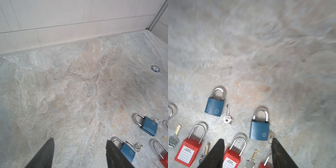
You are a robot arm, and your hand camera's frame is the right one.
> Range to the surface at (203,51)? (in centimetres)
22.8 cm from the camera.
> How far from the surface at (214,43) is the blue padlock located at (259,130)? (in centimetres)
My estimate is 22.6 cm.
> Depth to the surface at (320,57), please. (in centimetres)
Roughly 26.3 cm from the viewpoint.
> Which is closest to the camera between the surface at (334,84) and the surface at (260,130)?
The nearer one is the surface at (260,130).
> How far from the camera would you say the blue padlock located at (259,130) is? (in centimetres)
Close to 21.7 cm.
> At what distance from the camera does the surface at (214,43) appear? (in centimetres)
23.2 cm from the camera.
